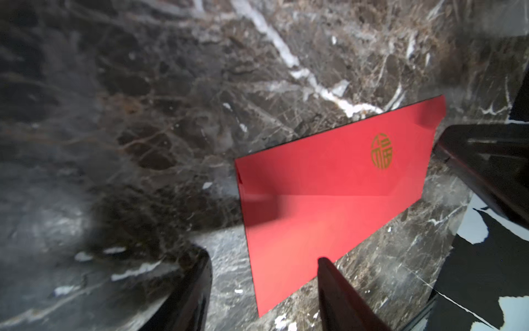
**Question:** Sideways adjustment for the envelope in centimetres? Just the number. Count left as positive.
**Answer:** -5.0

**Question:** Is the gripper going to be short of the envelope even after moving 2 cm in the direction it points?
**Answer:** Yes.

